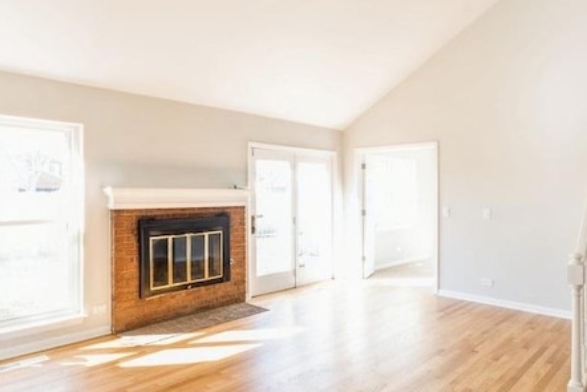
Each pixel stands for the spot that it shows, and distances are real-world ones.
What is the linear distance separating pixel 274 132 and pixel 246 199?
1120mm

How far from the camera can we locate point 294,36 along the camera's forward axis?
4.31 meters

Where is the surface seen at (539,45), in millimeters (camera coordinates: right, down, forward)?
(2700, -1649, 4960)

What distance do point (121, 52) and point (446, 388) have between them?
146 inches

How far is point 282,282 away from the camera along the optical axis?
5.94 meters

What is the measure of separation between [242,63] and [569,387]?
3.77 m

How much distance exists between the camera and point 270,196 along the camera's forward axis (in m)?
5.82

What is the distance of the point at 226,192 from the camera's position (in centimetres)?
499

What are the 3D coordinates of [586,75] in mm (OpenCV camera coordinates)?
(3041, -1255, 4722)

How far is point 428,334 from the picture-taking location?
413 centimetres

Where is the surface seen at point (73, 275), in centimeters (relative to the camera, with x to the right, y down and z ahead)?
(-208, 76, 384)

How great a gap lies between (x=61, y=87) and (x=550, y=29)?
508 cm

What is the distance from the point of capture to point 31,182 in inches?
144

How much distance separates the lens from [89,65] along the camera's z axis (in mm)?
3658

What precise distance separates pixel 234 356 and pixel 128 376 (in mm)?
864

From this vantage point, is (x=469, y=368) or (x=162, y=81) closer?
(x=469, y=368)

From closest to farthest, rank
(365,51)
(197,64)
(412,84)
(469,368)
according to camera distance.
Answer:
(469,368) < (197,64) < (365,51) < (412,84)

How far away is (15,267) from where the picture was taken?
353 centimetres

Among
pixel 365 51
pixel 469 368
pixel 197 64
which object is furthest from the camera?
pixel 365 51

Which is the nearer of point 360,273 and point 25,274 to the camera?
point 25,274

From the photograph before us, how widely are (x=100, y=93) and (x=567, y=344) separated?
15.9 ft

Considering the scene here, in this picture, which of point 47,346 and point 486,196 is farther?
point 486,196

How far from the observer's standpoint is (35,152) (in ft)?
12.0
